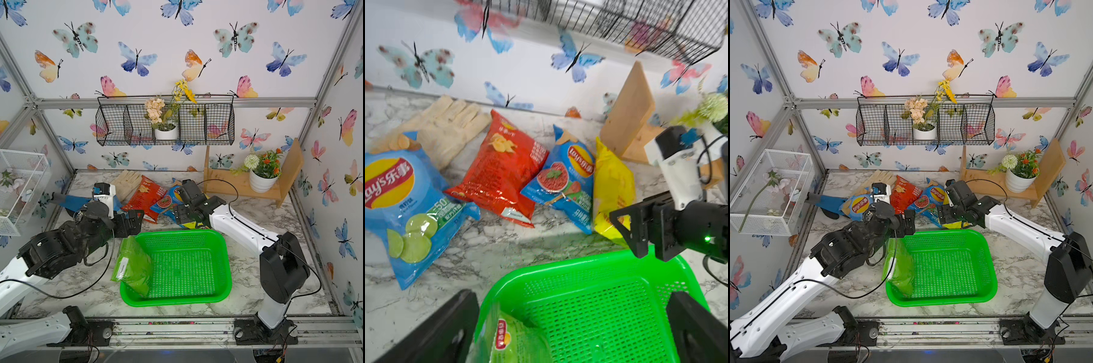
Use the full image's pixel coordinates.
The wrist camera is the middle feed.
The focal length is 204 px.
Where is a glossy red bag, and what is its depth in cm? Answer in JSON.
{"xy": [504, 169], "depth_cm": 38.8}
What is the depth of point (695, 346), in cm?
7.7
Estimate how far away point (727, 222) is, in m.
0.18
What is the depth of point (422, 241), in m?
0.32
